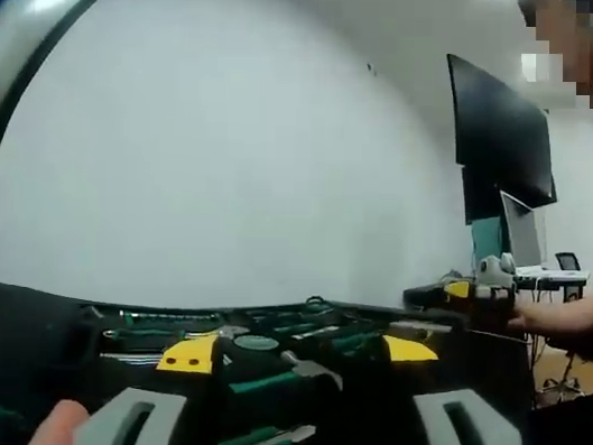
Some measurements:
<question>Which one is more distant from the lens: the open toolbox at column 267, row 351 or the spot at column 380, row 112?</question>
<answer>The spot at column 380, row 112 is further away.</answer>
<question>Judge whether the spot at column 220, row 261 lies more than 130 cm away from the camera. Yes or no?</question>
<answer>no</answer>
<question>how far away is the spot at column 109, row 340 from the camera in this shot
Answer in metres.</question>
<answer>0.17 m or so.</answer>
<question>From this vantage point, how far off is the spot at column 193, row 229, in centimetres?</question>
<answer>The camera is 61 cm from the spot at column 193, row 229.</answer>
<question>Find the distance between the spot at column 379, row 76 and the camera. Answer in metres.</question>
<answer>Looks like 1.44 m.</answer>
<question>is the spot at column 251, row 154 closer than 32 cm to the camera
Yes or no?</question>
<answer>no</answer>
